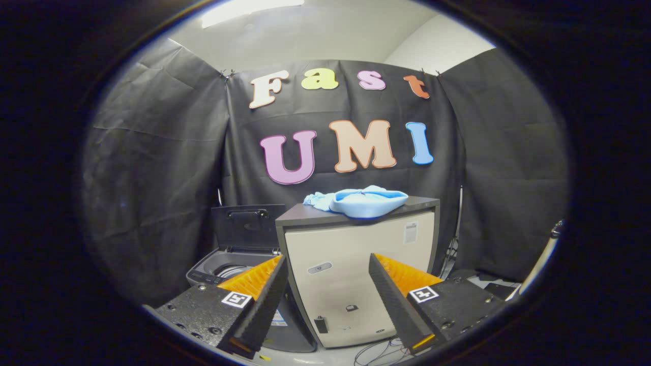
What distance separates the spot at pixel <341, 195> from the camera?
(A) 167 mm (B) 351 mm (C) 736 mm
(B) 351 mm

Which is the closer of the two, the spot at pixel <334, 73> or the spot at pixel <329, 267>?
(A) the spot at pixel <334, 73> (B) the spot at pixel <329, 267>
(B) the spot at pixel <329, 267>

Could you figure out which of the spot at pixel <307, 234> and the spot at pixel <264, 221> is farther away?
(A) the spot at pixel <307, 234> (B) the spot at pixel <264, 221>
(B) the spot at pixel <264, 221>

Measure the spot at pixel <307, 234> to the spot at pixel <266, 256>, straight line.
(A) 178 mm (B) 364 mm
(B) 364 mm

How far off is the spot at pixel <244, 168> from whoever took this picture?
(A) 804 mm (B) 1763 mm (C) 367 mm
(A) 804 mm

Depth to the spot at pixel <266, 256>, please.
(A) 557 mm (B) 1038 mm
(A) 557 mm

